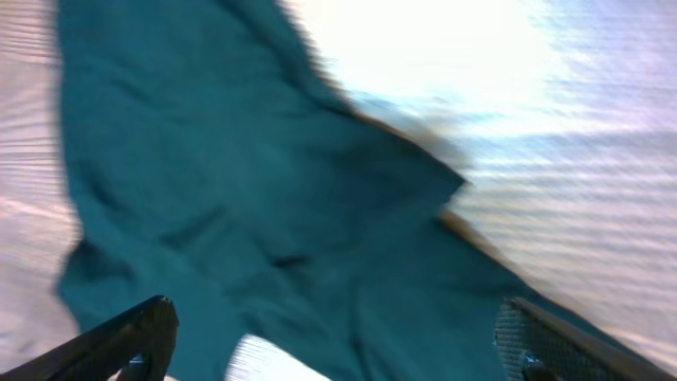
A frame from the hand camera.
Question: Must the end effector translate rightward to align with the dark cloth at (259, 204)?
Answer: nope

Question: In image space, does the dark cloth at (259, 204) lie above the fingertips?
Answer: yep

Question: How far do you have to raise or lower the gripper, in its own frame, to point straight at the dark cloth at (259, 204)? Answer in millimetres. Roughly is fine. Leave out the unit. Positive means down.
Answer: 45

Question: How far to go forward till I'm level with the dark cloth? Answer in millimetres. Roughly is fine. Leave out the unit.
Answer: 154

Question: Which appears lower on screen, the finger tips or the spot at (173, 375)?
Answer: the spot at (173, 375)

